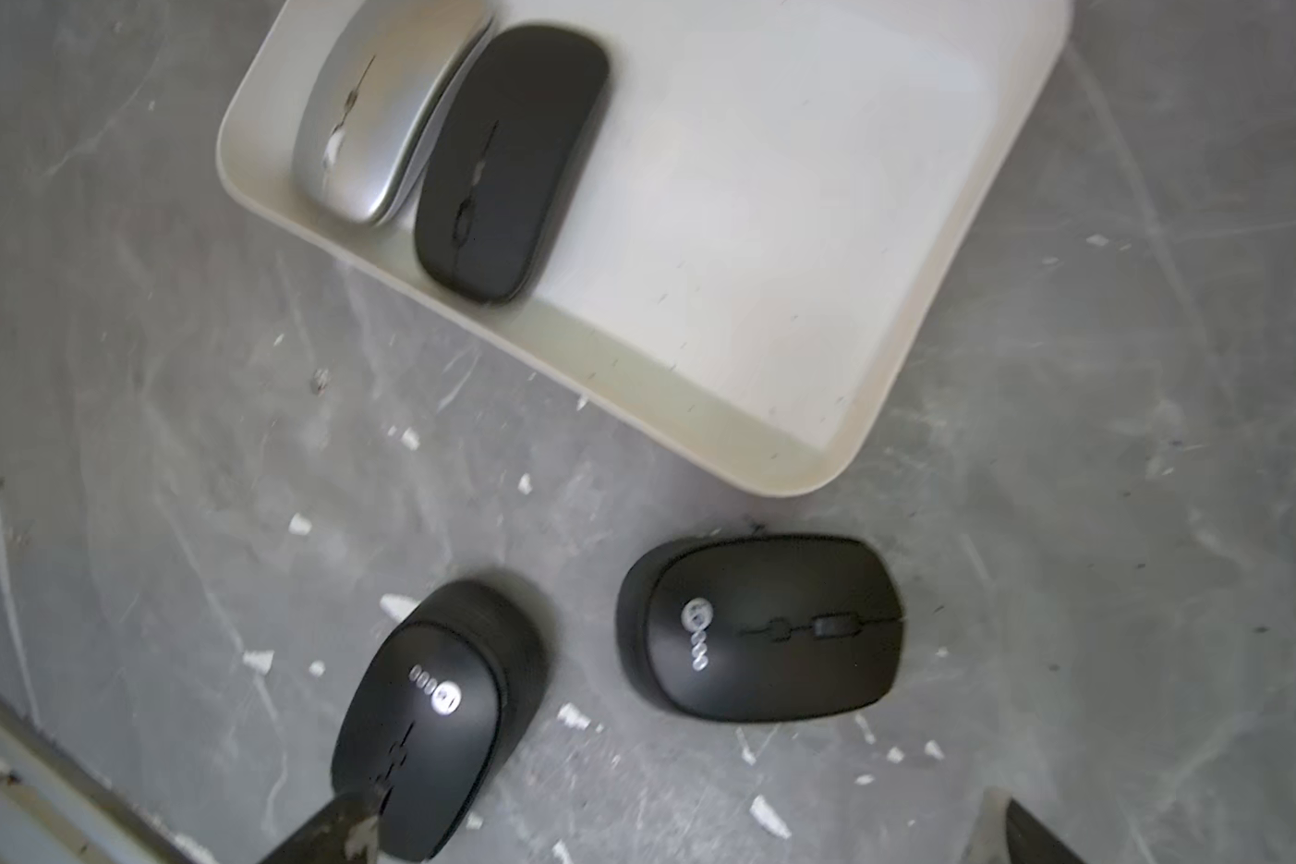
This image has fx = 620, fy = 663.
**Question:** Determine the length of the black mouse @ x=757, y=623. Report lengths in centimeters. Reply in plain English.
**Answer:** From one end to the other, the black mouse @ x=757, y=623 is roughly 10 cm.

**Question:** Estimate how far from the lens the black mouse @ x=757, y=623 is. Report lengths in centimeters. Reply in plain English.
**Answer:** The camera is separated from the black mouse @ x=757, y=623 by 21 cm.

